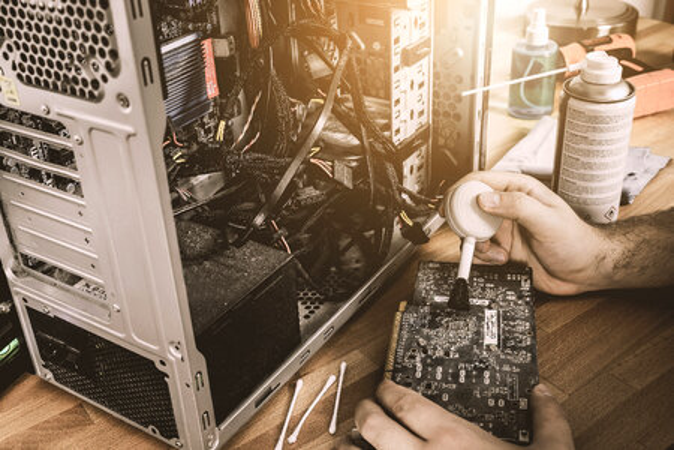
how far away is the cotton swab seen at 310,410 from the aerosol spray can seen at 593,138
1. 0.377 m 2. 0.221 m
1

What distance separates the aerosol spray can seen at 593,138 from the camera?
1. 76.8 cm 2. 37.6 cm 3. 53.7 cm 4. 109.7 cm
4

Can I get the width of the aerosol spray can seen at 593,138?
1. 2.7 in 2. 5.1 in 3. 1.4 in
1

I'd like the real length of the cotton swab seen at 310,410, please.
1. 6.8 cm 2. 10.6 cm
1

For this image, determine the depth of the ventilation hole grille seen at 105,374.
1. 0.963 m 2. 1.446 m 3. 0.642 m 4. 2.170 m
1

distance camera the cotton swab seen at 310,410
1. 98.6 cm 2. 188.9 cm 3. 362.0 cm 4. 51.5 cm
1

